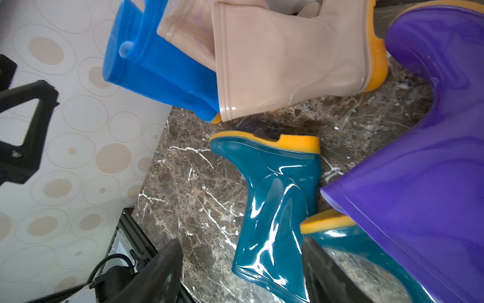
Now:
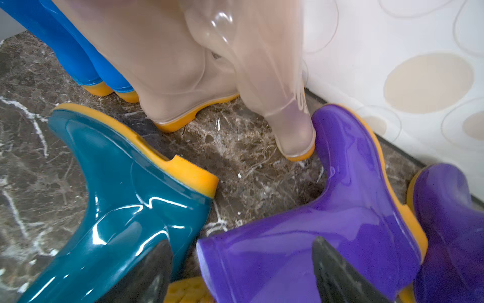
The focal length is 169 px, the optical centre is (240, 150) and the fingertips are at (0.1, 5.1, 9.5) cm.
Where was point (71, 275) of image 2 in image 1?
[256, 221]
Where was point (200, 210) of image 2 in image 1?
[313, 164]
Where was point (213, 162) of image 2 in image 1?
[308, 128]
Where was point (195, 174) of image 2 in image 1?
[299, 141]
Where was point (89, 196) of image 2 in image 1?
[245, 178]
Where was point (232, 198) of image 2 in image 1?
[337, 148]
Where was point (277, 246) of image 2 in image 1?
[395, 171]
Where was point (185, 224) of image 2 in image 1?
[306, 176]
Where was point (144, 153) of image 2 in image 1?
[261, 142]
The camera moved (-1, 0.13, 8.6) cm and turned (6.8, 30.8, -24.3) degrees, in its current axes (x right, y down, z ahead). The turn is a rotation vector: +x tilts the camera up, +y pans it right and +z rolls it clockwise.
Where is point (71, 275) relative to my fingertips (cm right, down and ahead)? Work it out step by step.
Same point in image 1: (256, 221)
Lens distortion: small, but non-square pixels can throw off triangulation
Depth ≈ 18.1 cm
Right of the camera ≈ -18.2 cm
Down from the camera ≈ 12.5 cm
From the fingertips = (right, down, depth) - fingertips = (-18.2, 12.5, 18.1) - (0.1, 5.1, 9.5) = (-18.3, 7.4, 8.6) cm
Would closing now pinch that exact spot? no
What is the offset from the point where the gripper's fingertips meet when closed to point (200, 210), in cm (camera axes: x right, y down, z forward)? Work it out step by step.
Same point in image 1: (313, 164)
Lens distortion: small, but non-square pixels can throw off triangulation
Depth ≈ 22.3 cm
Right of the camera ≈ -5.3 cm
Down from the camera ≈ 7.4 cm
From the fingertips = (right, down, depth) - fingertips = (-5.3, 7.4, 22.3) - (0.1, 5.1, 9.5) = (-5.4, 2.3, 12.8) cm
Would closing now pinch that exact spot? no
